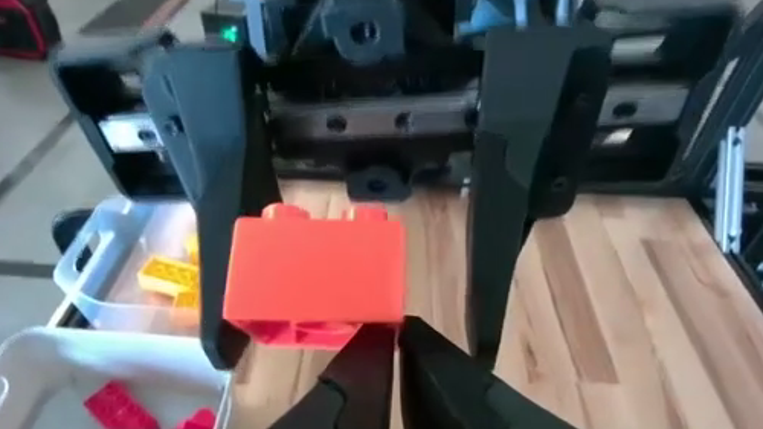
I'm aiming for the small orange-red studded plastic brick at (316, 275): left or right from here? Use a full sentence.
With the gripper as reference, the small orange-red studded plastic brick at (316, 275) sits to the left.

